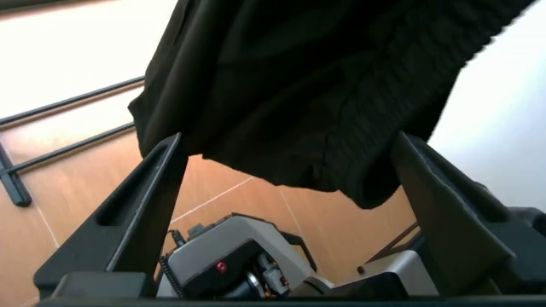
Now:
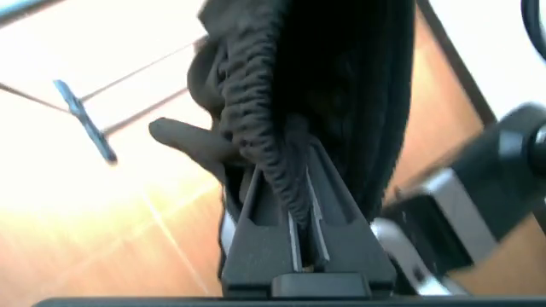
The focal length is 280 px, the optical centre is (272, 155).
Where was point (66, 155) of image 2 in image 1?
out of view
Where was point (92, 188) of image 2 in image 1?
out of view
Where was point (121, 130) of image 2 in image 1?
[42, 165]
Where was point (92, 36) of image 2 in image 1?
[21, 57]
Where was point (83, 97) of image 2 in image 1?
out of view
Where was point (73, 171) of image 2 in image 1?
out of view
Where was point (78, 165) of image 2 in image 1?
out of view
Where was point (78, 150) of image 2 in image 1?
out of view
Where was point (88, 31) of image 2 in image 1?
[16, 50]
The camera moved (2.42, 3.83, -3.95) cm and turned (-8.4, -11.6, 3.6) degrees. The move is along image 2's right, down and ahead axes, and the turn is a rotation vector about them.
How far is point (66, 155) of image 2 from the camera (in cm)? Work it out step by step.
Match in image 1: out of view, so can't triangulate
Depth ≈ 130.3 cm
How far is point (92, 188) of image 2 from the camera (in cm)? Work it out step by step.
Match in image 1: out of view, so can't triangulate
Depth ≈ 131.5 cm
